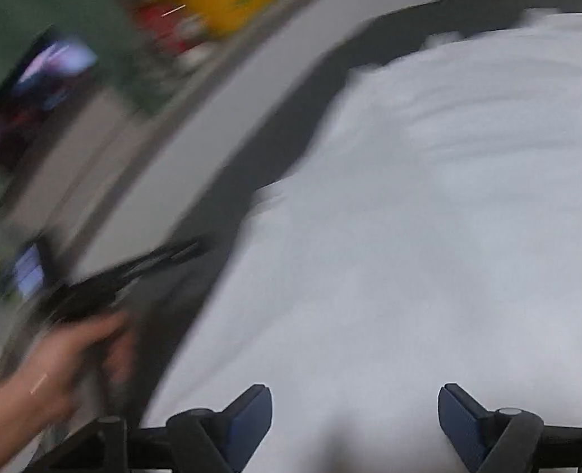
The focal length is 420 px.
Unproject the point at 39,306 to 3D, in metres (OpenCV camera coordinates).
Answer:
(-0.217, 0.051, 0.306)

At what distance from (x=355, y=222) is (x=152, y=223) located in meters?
0.46

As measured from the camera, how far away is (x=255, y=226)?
0.49 meters

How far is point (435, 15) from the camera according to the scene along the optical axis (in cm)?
57.1

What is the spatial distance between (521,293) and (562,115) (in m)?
0.16

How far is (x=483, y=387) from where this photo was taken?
185 millimetres

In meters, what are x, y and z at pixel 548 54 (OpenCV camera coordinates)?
(0.231, -0.183, 0.313)

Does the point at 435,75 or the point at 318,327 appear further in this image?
the point at 435,75

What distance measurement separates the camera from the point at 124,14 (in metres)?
1.15

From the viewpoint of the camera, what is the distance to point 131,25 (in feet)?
3.85

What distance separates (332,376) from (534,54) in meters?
0.35

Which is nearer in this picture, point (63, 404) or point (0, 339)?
point (63, 404)

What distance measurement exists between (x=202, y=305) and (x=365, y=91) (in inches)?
12.48

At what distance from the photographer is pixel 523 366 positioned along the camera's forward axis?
176 millimetres

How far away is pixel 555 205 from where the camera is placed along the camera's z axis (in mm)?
217

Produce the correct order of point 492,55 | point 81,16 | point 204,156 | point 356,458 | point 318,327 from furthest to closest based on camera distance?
1. point 81,16
2. point 204,156
3. point 492,55
4. point 318,327
5. point 356,458

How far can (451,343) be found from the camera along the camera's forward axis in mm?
214

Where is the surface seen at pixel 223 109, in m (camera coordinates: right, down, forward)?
(-0.124, -0.228, 0.721)

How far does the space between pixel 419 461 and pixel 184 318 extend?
35.3cm

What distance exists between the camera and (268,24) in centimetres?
71.3

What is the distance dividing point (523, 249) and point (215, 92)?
24.41 inches

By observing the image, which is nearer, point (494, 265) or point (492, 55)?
point (494, 265)

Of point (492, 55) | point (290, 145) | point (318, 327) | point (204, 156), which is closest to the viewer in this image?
point (318, 327)
